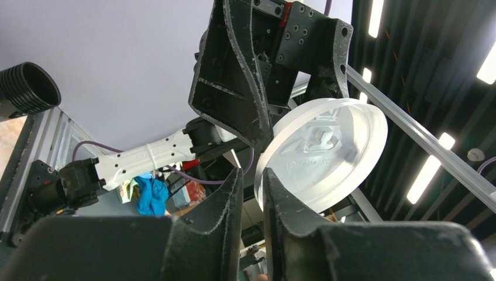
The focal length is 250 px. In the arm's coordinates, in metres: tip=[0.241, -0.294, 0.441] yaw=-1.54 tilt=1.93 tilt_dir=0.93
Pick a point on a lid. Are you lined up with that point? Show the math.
Lid: at (327, 146)
Where the gripper would land if lowered straight down: (252, 173)
Offset right in the image ≈ 0.007 m
Offset up in the image ≈ 0.018 m
Image right, in the arm's axes = (cos(yaw), sin(yaw)) = (cos(-1.54), sin(-1.54)) = (0.031, -1.000)
Image up, in the arm's axes = (-sin(yaw), cos(yaw)) = (1.000, 0.031)
Move = offset right × image right + offset up × image up = 0.007 × (0.031, -1.000) + 0.018 × (1.000, 0.031) = (0.018, -0.006) m
Target = tip + move = (0.241, -0.294) + (0.018, -0.006) = (0.259, -0.300) m
Length of the move = √(0.018² + (-0.006)²) = 0.019 m
Lined up (within 0.02 m)? 0.019 < 0.02, so yes
